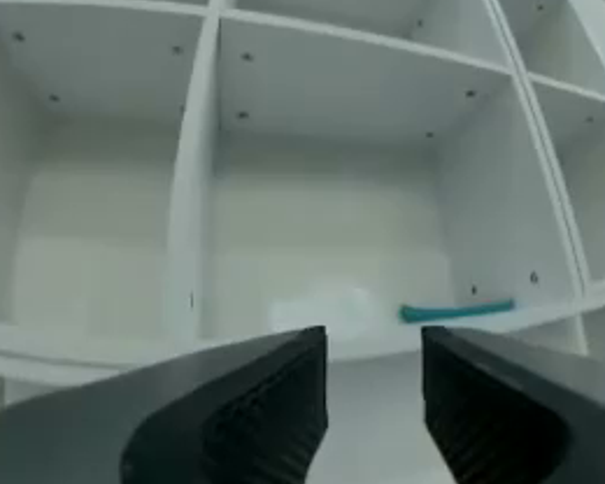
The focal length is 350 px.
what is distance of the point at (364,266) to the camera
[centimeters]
55.4 cm
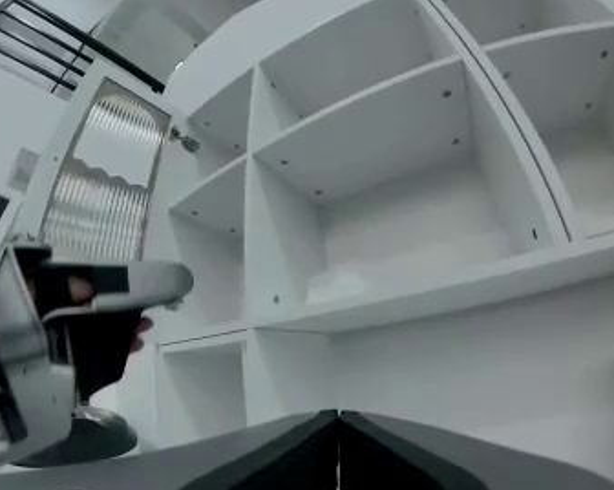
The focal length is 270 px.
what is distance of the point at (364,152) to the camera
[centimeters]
53.8 cm
